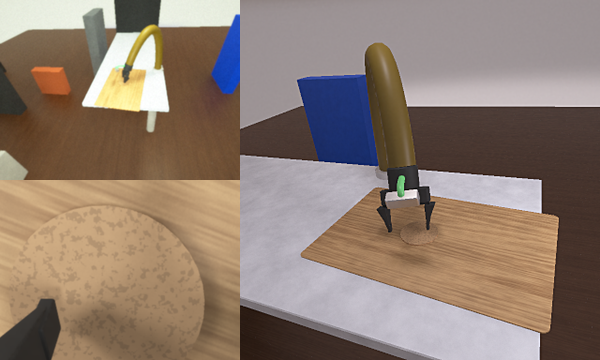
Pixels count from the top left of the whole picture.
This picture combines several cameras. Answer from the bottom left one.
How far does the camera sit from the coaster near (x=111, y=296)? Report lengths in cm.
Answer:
11.0 cm
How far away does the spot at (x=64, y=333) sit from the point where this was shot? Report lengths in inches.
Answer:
4.6 in
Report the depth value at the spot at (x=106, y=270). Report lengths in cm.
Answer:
10.7 cm
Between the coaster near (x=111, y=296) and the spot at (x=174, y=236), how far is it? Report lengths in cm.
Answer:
3.7 cm
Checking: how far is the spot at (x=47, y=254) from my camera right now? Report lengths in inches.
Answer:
4.3 in
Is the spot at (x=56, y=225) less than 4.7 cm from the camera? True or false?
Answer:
false
